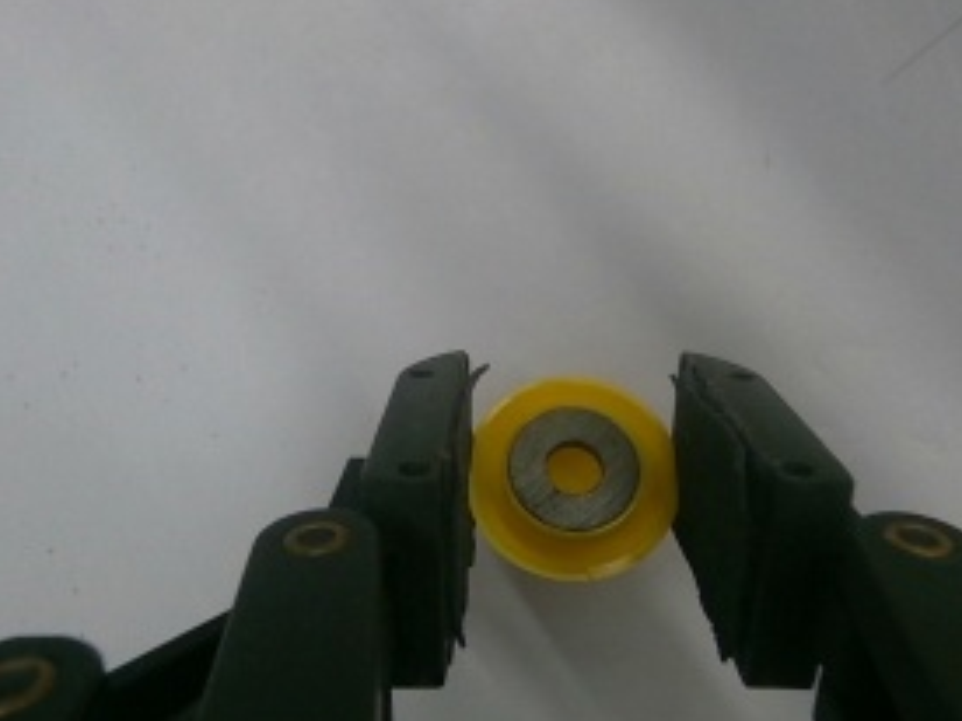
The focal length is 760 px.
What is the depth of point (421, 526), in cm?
7.2
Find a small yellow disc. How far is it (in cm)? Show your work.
Position in the image: (571, 488)
Edge pixels: (573, 379), (573, 579)
Apparent size = 579 − 379 = 200 px
Physical size ≈ 2.3 cm
Distance from the camera = focal length × physical size / apparent size = 760 × 2.3 / 200 = 8.7 cm
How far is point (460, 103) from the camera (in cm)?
14.5
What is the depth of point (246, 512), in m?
0.13
